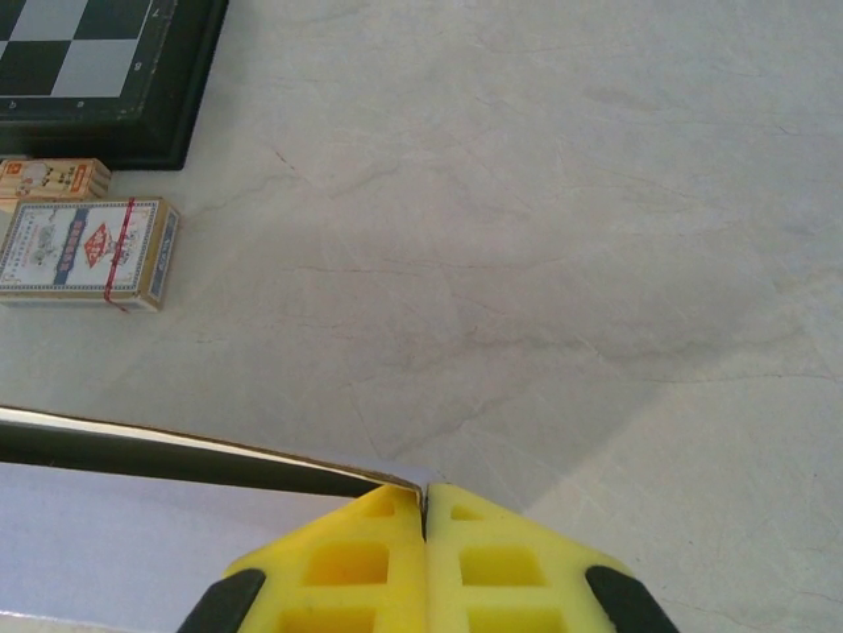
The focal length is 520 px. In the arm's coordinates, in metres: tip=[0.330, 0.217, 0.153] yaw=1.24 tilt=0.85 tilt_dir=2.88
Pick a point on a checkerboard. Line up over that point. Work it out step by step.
Checkerboard: pixel (62, 46)
Going straight down, the gripper lands at: (447, 523)
Error right in the image ~ -0.210 m
Error up in the image ~ 0.250 m
Image right, in the arm's axes = (cos(yaw), sin(yaw)) = (cos(1.24), sin(1.24)) = (0.325, 0.946)
Image up, in the arm's axes = (-sin(yaw), cos(yaw)) = (-0.946, 0.325)
Move = error right * image right + error up * image up = -0.210 * (0.325, 0.946) + 0.250 * (-0.946, 0.325) = (-0.305, -0.117) m
New position = tip + move = (0.330, 0.217) + (-0.305, -0.117) = (0.025, 0.100) m
Length of the move = sqrt((-0.305)**2 + (-0.117)**2) = 0.327 m
Already lined up (within 0.02 m)? 0.327 >= 0.02, so no
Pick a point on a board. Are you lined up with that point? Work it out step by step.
Board: pixel (103, 78)
Going straight down, the gripper lands at: (447, 523)
Error right in the image ~ -0.180 m
Error up in the image ~ 0.225 m
Image right, in the arm's axes = (cos(yaw), sin(yaw)) = (cos(1.24), sin(1.24)) = (0.325, 0.946)
Image up, in the arm's axes = (-sin(yaw), cos(yaw)) = (-0.946, 0.325)
Move = error right * image right + error up * image up = -0.180 * (0.325, 0.946) + 0.225 * (-0.946, 0.325) = (-0.271, -0.097) m
New position = tip + move = (0.330, 0.217) + (-0.271, -0.097) = (0.059, 0.120) m
Length of the move = sqrt((-0.271)**2 + (-0.097)**2) = 0.288 m
Lined up (within 0.02 m)? 0.288 >= 0.02, so no
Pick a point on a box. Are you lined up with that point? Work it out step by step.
Box: pixel (95, 251)
Going straight down, the gripper lands at: (447, 523)
Error right in the image ~ -0.178 m
Error up in the image ~ 0.131 m
Image right, in the arm's axes = (cos(yaw), sin(yaw)) = (cos(1.24), sin(1.24)) = (0.325, 0.946)
Image up, in the arm's axes = (-sin(yaw), cos(yaw)) = (-0.946, 0.325)
Move = error right * image right + error up * image up = -0.178 * (0.325, 0.946) + 0.131 * (-0.946, 0.325) = (-0.182, -0.126) m
New position = tip + move = (0.330, 0.217) + (-0.182, -0.126) = (0.148, 0.091) m
Length of the move = sqrt((-0.182)**2 + (-0.126)**2) = 0.221 m
Lined up (within 0.02 m)? 0.221 >= 0.02, so no
